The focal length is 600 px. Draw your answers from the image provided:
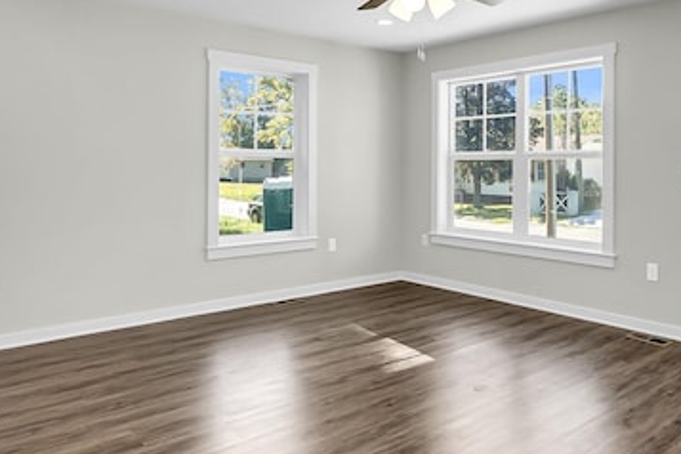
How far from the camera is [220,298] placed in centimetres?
536

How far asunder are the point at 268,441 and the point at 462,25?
3.69 meters

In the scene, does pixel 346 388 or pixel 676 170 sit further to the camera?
pixel 676 170

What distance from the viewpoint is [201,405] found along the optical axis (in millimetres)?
3328

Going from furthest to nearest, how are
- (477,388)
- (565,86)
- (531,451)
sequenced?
(565,86), (477,388), (531,451)

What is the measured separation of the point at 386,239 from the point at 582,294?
225 centimetres

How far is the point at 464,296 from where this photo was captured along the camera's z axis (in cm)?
573

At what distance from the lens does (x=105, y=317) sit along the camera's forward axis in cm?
479

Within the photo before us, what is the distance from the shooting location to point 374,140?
6229 millimetres

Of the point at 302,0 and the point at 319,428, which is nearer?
the point at 319,428

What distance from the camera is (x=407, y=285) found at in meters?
6.30

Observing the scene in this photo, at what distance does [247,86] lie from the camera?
5450mm

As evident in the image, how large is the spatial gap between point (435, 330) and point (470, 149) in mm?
2140

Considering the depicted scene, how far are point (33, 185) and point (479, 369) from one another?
3.26 m

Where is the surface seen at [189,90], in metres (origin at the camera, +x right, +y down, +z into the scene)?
(-1.23, -1.14, 5.00)

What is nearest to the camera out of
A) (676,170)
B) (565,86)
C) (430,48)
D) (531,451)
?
(531,451)

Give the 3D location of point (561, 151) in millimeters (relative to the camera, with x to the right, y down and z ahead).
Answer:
(1949, -662, 5033)

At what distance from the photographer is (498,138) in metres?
5.61

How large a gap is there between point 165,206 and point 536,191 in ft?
10.5

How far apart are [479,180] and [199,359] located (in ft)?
10.4

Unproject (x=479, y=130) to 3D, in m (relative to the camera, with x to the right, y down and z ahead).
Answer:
(1.40, -0.97, 5.79)

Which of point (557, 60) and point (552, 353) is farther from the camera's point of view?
point (557, 60)

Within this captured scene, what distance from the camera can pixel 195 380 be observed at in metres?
3.69
